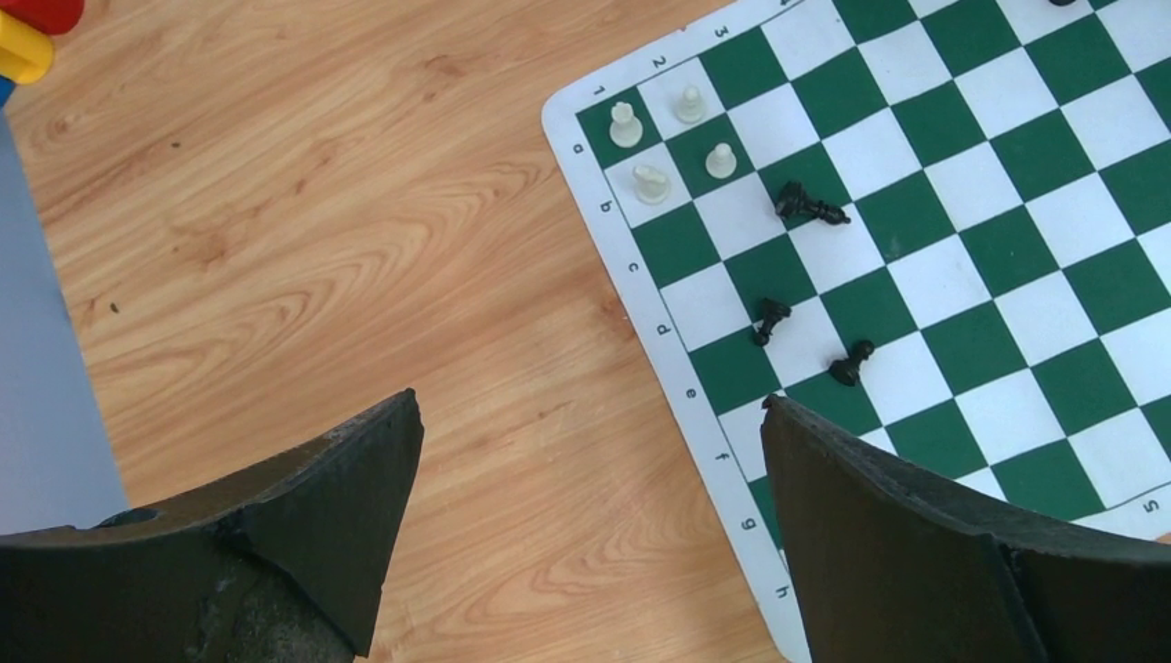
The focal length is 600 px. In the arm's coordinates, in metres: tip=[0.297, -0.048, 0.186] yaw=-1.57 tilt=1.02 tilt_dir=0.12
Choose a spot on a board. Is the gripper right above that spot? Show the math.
Board: at (965, 116)
Going straight down, the gripper lands at: (650, 406)
Offset right in the image ≈ 0.163 m
Offset up in the image ≈ 0.150 m
Image right, in the arm's axes = (cos(yaw), sin(yaw)) = (cos(-1.57), sin(-1.57)) = (0.001, -1.000)
Image up, in the arm's axes = (-sin(yaw), cos(yaw)) = (1.000, 0.001)
Move = offset right * image right + offset up * image up = 0.163 * (0.001, -1.000) + 0.150 * (1.000, 0.001) = (0.150, -0.163) m
Target = tip + move = (0.297, -0.048) + (0.150, -0.163) = (0.447, -0.211) m
Distance to move = sqrt(0.150^2 + (-0.163)^2) = 0.222 m
Lined up (within 0.02 m)? 0.222 >= 0.02, so no
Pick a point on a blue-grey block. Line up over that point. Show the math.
Blue-grey block: at (58, 470)
Going straight down, the gripper lands at: (650, 406)
Offset right in the image ≈ -0.353 m
Offset up in the image ≈ -0.044 m
Image right, in the arm's axes = (cos(yaw), sin(yaw)) = (cos(-1.57), sin(-1.57)) = (0.001, -1.000)
Image up, in the arm's axes = (-sin(yaw), cos(yaw)) = (1.000, 0.001)
Move = offset right * image right + offset up * image up = -0.353 * (0.001, -1.000) + (-0.044) * (1.000, 0.001) = (-0.044, 0.353) m
Target = tip + move = (0.297, -0.048) + (-0.044, 0.353) = (0.253, 0.305) m
Distance to move = sqrt((-0.044)^2 + 0.353^2) = 0.356 m
Lined up before moving (within 0.02 m)? 0.356 >= 0.02, so no
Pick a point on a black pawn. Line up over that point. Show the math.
Black pawn: at (843, 369)
Going straight down, the gripper lands at: (650, 406)
Offset right in the image ≈ 0.096 m
Offset up in the image ≈ 0.019 m
Image right, in the arm's axes = (cos(yaw), sin(yaw)) = (cos(-1.57), sin(-1.57)) = (0.001, -1.000)
Image up, in the arm's axes = (-sin(yaw), cos(yaw)) = (1.000, 0.001)
Move = offset right * image right + offset up * image up = 0.096 * (0.001, -1.000) + 0.019 * (1.000, 0.001) = (0.019, -0.096) m
Target = tip + move = (0.297, -0.048) + (0.019, -0.096) = (0.316, -0.144) m
Distance to move = sqrt(0.019^2 + (-0.096)^2) = 0.098 m
Lined up before moving (within 0.02 m)? 0.098 >= 0.02, so no
